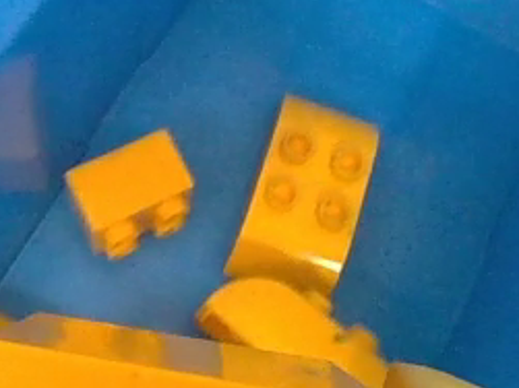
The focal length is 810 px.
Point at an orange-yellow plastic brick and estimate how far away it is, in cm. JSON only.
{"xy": [131, 190], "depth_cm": 22.6}
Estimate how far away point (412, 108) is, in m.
0.274
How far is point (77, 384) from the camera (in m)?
0.071
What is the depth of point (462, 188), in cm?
26.6
